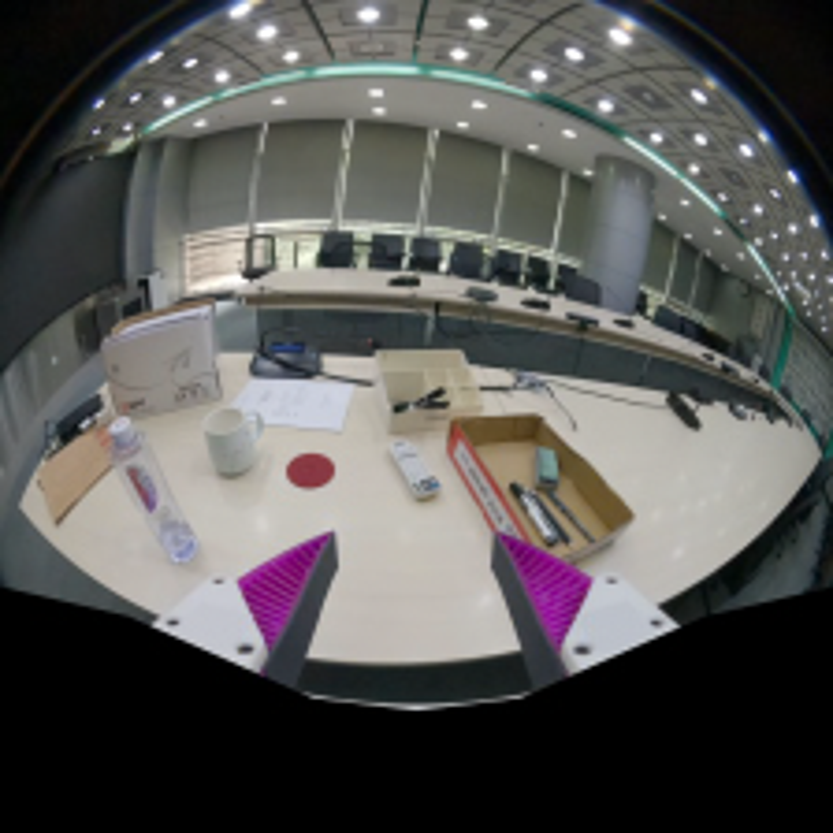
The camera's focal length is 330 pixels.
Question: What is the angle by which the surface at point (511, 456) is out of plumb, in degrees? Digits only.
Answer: 89

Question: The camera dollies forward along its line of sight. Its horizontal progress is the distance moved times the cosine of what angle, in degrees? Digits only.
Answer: 33

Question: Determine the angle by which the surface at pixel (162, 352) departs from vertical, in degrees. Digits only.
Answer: 0

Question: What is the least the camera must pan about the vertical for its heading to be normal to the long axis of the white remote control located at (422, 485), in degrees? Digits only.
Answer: 66

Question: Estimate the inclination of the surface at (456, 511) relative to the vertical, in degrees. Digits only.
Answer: 90

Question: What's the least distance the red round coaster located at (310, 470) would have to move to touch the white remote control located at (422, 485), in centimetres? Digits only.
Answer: 10.7

